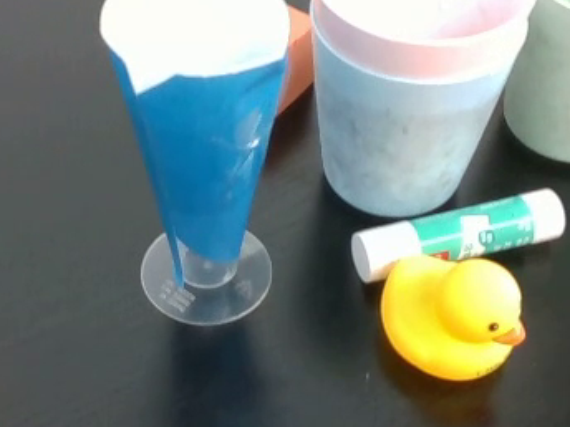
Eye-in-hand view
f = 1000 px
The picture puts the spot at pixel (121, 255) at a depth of 42.8 centimetres.
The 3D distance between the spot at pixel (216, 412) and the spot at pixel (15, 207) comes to 14.2 centimetres.
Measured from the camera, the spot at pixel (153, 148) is 33.9 centimetres away.
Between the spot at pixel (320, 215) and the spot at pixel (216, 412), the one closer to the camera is the spot at pixel (216, 412).
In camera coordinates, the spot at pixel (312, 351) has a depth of 39.5 centimetres.
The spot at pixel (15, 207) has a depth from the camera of 44.7 centimetres.
